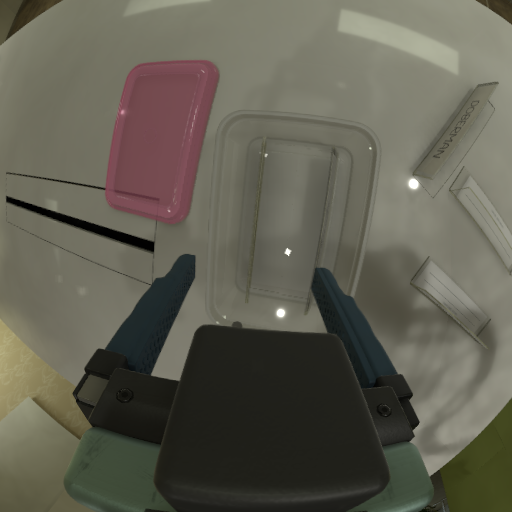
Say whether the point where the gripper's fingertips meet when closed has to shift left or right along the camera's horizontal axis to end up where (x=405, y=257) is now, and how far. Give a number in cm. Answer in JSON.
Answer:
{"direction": "right", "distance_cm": 21.0}

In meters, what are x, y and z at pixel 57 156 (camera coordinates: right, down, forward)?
(-0.418, -0.210, 0.377)

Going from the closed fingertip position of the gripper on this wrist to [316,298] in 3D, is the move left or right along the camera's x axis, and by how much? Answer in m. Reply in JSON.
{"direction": "right", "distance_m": 0.040}

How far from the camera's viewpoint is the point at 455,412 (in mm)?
358

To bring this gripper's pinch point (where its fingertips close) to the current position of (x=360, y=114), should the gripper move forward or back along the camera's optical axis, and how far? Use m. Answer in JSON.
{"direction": "forward", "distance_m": 0.098}

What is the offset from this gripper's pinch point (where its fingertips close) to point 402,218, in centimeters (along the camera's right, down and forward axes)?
(19.8, -6.1, 12.4)

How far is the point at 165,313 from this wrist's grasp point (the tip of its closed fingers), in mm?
77

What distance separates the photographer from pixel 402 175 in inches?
10.88

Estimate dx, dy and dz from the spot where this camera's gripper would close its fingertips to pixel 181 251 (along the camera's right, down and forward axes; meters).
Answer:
(-0.114, -0.018, 0.204)

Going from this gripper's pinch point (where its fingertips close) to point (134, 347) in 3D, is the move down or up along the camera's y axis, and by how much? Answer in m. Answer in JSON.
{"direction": "down", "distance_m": 0.022}

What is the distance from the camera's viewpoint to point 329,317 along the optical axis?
0.414ft

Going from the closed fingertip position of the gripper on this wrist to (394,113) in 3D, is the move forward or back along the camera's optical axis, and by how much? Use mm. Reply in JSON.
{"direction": "forward", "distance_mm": 86}

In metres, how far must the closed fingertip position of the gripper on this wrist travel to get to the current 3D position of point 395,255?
0.24

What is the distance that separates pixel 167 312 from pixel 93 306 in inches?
19.01

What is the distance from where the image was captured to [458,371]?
0.33 metres

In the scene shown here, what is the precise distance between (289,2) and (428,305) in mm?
507

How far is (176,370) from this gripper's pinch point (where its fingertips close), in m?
0.40

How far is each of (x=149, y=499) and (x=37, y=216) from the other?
2.198 ft

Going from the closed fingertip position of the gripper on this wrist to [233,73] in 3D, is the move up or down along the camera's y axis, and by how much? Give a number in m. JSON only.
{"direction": "up", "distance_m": 0.265}

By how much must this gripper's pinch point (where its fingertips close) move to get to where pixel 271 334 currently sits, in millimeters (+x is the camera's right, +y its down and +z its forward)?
(4, 5, -120)
